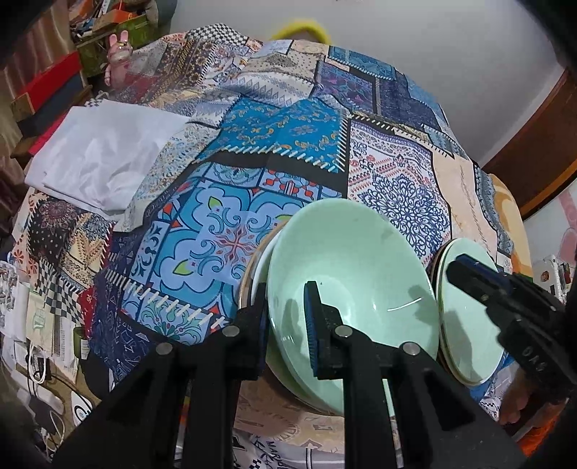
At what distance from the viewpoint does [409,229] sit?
24.7 cm

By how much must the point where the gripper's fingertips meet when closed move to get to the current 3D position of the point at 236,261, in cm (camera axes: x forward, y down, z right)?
(5.6, -1.0, -4.5)

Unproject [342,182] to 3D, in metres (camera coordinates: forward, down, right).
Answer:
(0.258, -0.062, 0.064)

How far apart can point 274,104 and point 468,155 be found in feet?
7.750

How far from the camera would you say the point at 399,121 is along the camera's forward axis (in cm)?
49.7

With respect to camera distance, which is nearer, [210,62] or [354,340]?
[354,340]

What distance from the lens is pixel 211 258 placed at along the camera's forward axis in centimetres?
18.3

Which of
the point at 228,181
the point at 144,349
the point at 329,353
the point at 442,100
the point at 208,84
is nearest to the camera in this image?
the point at 329,353

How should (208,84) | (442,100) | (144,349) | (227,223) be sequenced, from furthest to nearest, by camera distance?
(442,100) > (208,84) > (227,223) > (144,349)

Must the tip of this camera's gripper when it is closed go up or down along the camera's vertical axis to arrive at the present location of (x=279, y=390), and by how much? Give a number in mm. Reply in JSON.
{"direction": "down", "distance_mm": 88}

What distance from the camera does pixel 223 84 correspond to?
1.274 feet

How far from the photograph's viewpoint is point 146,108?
1.209 feet

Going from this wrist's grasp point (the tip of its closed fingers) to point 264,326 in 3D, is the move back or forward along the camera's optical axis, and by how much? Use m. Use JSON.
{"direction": "back", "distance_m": 0.043}

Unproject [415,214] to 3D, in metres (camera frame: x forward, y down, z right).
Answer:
(0.259, -0.025, 0.167)

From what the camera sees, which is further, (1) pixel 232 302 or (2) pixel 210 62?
(2) pixel 210 62

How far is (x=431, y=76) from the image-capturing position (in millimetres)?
1071

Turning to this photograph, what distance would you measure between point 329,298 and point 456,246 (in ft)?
0.619

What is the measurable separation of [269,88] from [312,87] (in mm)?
110

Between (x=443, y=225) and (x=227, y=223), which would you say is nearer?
(x=227, y=223)

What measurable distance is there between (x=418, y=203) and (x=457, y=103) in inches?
73.40

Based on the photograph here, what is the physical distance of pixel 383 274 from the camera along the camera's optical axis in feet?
0.528

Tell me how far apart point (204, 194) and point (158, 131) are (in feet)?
0.962

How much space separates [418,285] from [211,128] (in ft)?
1.412

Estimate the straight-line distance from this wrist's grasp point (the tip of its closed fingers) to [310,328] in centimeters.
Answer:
4.6

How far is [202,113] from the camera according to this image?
39.8 centimetres

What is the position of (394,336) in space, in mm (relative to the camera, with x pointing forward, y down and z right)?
(147, 82, 83)

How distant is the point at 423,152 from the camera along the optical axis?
0.329 meters
